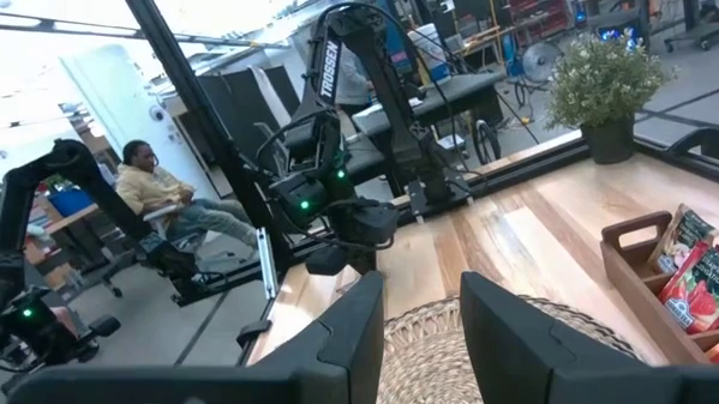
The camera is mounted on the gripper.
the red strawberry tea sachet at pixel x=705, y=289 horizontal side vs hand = right
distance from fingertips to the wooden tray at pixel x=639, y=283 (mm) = 347
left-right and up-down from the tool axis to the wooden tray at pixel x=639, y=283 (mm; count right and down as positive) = [228, 131]
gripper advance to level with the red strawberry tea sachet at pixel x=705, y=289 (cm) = 18
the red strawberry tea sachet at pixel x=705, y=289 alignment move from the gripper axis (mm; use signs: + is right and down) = [249, 109]
